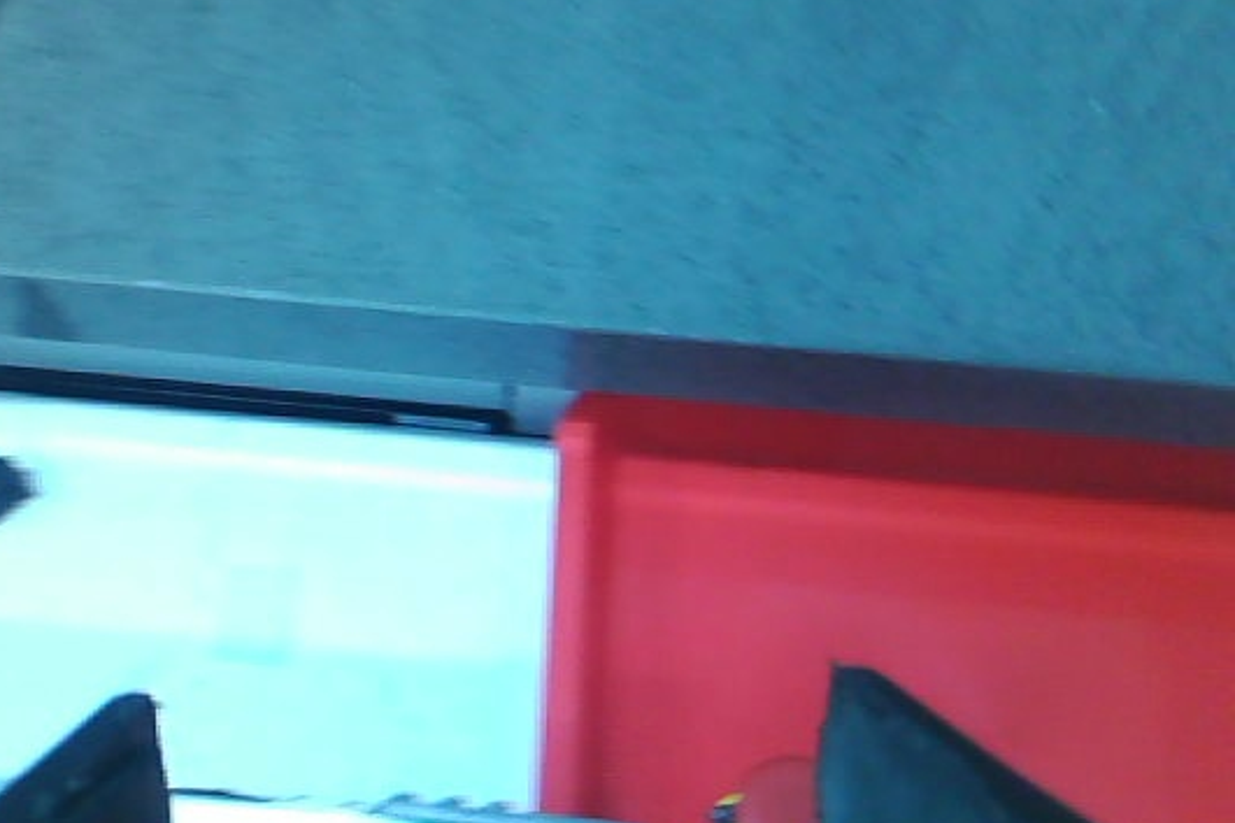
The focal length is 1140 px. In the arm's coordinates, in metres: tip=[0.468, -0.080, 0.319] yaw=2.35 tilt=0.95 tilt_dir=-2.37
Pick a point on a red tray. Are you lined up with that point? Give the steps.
Red tray: pixel (1036, 577)
Spot straight below the gripper: below the image
Error right in the image ≈ 0.207 m
Error up in the image ≈ 0.168 m
Image right, in the arm's axes = (cos(yaw), sin(yaw)) = (cos(2.35), sin(2.35)) = (-0.703, 0.711)
Image up, in the arm's axes = (-sin(yaw), cos(yaw)) = (-0.711, -0.703)
Move = error right × image right + error up × image up = 0.207 × (-0.703, 0.711) + 0.168 × (-0.711, -0.703) = (-0.265, 0.029) m
Target = tip + move = (0.468, -0.080) + (-0.265, 0.029) = (0.203, -0.051) m
Distance to move = √((-0.265)² + 0.029²) = 0.267 m
Lined up (within 0.02 m)? 0.267 ≥ 0.02, so no
